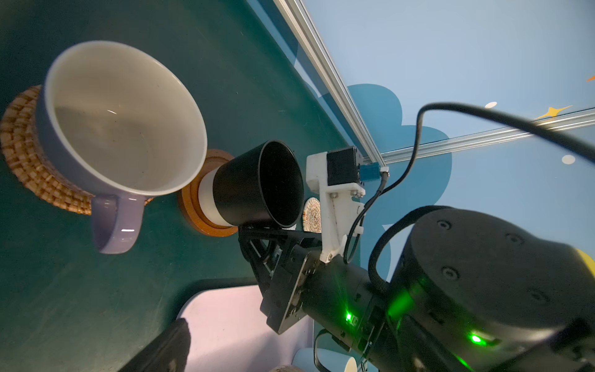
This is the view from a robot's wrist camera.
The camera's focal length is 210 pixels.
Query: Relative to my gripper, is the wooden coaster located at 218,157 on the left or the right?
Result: left
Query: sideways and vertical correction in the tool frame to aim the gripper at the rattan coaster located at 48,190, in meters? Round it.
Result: left: 0.18, up: 0.03
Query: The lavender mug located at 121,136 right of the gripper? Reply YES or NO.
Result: NO.
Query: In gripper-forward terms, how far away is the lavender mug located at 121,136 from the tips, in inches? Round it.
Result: 5
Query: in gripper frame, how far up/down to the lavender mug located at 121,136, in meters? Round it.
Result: up: 0.06
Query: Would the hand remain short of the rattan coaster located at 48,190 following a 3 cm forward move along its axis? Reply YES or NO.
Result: YES.
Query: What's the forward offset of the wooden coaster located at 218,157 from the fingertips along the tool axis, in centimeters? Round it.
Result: 21
